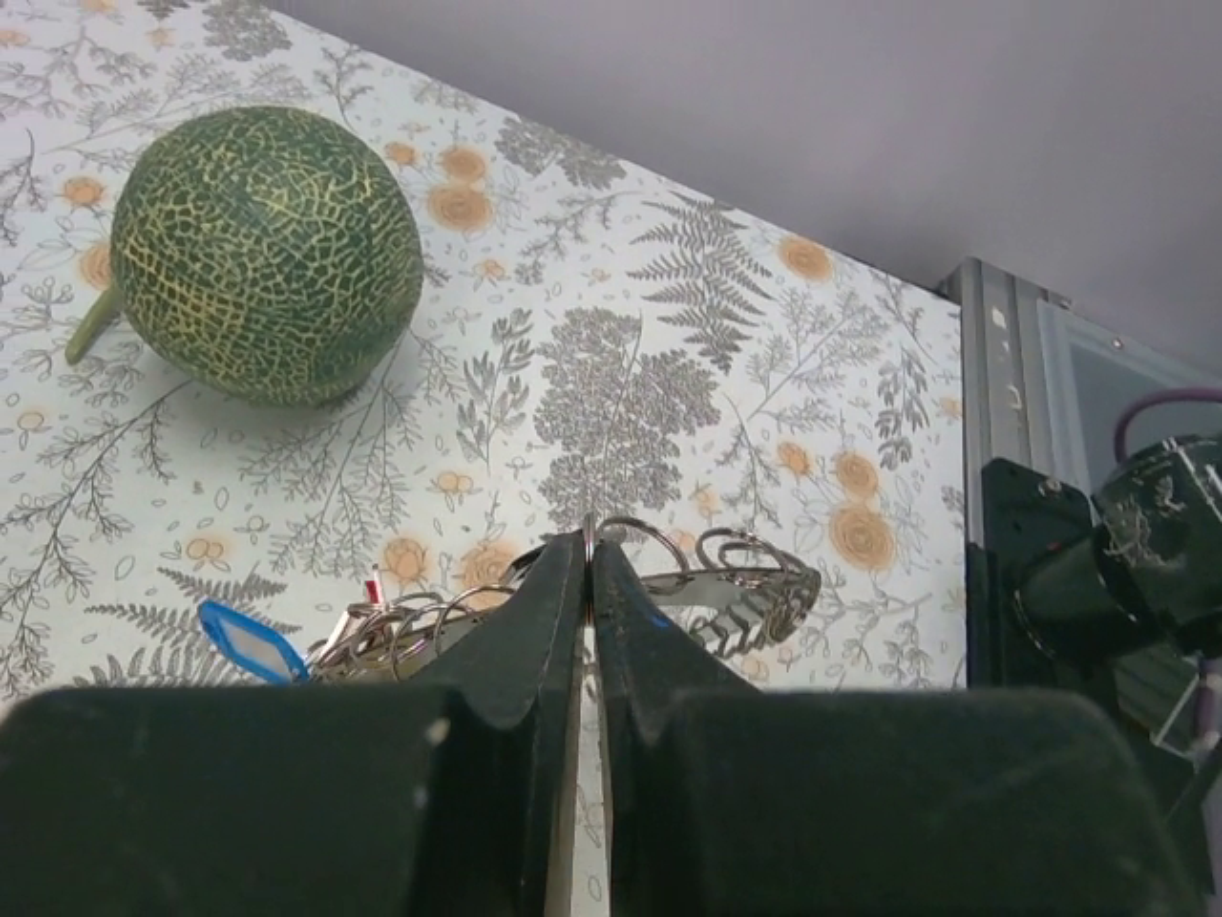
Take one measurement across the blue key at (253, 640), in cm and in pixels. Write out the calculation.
Actual size ~ 1.8 cm
Edges: (239, 667), (263, 624)
Apparent size = sqrt((263 - 239)**2 + (667 - 624)**2) = 49 px
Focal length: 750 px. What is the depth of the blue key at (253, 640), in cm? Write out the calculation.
Depth = focal length * actual size / apparent size = 750 * 1.8 / 49 = 27.6 cm
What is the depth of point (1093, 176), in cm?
50.0
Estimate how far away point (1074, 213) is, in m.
0.53
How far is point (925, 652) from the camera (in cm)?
37.9
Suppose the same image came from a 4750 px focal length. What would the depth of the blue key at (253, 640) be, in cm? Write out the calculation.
Depth = focal length * actual size / apparent size = 4750 * 1.8 / 49 = 174.5 cm
